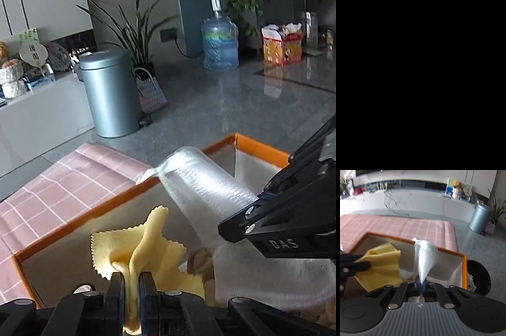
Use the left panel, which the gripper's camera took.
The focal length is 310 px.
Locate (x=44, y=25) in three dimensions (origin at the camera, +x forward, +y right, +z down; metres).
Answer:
(1.448, -0.630, -0.781)

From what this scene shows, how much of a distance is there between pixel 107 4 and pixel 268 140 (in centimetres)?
121.9

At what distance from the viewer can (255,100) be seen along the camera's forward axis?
1699 mm

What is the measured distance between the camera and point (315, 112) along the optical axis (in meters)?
1.541

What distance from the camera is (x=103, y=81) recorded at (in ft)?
4.387

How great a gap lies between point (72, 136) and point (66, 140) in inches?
1.51

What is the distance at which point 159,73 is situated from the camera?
2127 millimetres

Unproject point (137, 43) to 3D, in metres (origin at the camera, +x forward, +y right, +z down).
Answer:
(1.678, -0.161, -0.715)

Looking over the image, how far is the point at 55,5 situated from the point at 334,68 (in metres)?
2.120

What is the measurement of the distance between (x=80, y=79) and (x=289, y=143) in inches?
38.58

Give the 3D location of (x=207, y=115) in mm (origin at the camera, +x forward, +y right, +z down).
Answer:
(1572, 202, -268)

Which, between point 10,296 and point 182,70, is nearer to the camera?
point 10,296

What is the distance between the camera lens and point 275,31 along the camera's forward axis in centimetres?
222.5

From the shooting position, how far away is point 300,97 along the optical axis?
1726 millimetres

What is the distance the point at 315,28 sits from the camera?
2808mm

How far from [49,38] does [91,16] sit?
292mm

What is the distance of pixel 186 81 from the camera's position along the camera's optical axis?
2077 millimetres

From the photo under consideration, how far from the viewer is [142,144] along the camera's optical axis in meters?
1.382

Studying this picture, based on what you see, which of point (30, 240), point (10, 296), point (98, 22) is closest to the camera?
point (10, 296)

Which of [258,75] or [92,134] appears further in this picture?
[258,75]

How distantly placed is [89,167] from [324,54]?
3012 mm

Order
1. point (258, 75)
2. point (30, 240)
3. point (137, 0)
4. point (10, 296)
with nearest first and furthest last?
point (10, 296) < point (30, 240) < point (137, 0) < point (258, 75)

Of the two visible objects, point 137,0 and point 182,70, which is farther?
point 182,70
